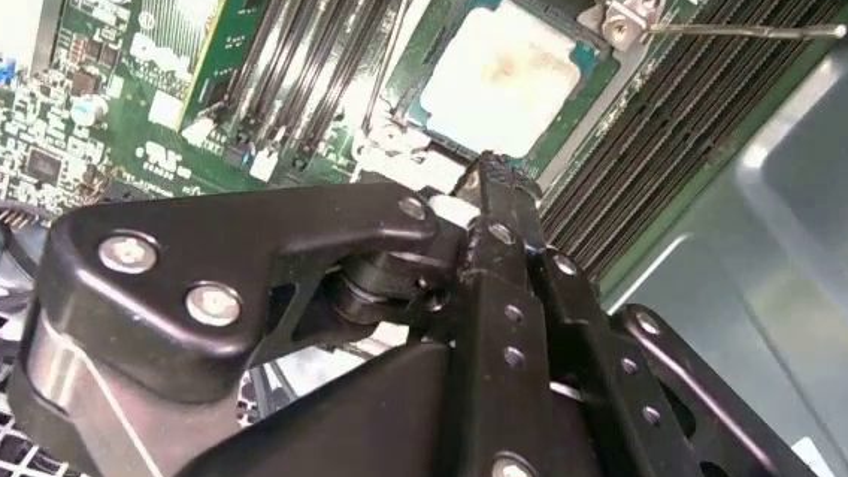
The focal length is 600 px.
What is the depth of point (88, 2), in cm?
18.9
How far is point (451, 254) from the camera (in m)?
0.115
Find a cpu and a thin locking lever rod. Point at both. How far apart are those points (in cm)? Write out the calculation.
Cpu: at (502, 82), depth ≈ 19.4 cm
Thin locking lever rod: at (741, 27), depth ≈ 18.8 cm
Offset in the image plane ≈ 7.8 cm
Depth offset = 19.4 - 18.8 = 0.6 cm
Total distance = √(offset in the image plane² + depth offset²) = √(7.8² + 0.6²) = 7.8 cm
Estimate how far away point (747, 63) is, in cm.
19.8
